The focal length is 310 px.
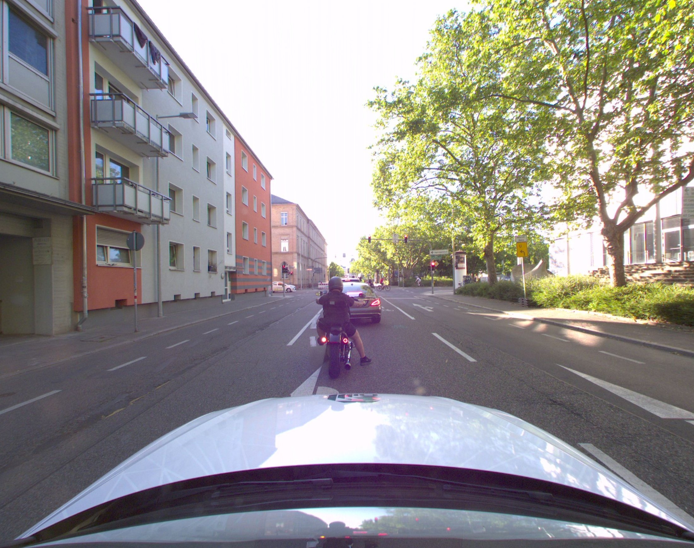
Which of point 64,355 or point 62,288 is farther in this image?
point 62,288

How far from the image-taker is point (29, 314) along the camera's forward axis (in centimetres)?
909

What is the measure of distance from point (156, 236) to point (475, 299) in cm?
1815

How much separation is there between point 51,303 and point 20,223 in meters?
2.32

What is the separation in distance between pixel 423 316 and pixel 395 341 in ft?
16.7

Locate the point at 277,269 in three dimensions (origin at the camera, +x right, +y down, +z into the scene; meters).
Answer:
(-10.99, -0.65, 48.74)

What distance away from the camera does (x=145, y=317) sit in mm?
12792

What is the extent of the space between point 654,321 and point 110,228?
17694 millimetres

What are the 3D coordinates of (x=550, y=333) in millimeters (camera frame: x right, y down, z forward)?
(5620, 1631, 8377)

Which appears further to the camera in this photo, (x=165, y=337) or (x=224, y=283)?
(x=224, y=283)

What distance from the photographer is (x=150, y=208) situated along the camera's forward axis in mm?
11306

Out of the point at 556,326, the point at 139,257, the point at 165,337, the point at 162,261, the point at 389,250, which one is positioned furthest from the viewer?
the point at 389,250

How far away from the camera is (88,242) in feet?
32.6

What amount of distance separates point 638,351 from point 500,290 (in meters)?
11.9

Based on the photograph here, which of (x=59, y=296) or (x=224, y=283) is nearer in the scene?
(x=59, y=296)

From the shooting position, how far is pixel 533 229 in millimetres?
20251

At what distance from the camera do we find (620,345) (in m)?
6.97

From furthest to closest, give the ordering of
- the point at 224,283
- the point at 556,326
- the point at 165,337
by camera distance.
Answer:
the point at 224,283
the point at 556,326
the point at 165,337

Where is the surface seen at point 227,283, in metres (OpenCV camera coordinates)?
(-8.51, 0.69, 21.73)

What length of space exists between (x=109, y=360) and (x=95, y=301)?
492 centimetres

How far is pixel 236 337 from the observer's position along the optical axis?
8788 millimetres

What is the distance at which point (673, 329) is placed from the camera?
8.02 meters

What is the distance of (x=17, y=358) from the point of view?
659 centimetres
